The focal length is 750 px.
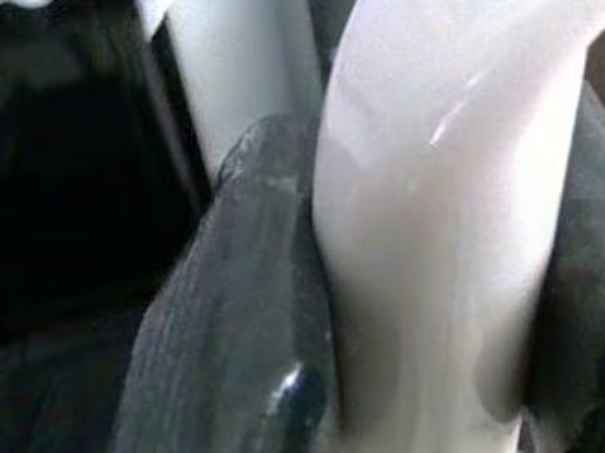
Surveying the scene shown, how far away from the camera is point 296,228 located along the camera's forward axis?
6.5cm

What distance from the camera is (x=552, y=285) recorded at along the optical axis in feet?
0.214

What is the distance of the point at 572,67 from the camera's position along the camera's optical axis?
55 millimetres

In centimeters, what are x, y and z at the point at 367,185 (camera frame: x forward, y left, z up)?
(5.8, -0.5, 0.3)

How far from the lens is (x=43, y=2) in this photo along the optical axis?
64.1 centimetres

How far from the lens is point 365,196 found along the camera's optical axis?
0.191 ft

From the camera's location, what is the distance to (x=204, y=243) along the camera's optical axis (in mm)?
61

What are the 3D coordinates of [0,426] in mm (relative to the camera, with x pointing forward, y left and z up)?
(806, 311, -205)

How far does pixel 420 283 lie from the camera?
2.46 inches

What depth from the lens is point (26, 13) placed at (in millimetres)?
712

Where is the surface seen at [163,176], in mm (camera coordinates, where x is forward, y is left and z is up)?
(879, 161, 60)

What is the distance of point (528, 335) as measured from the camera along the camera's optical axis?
0.230ft
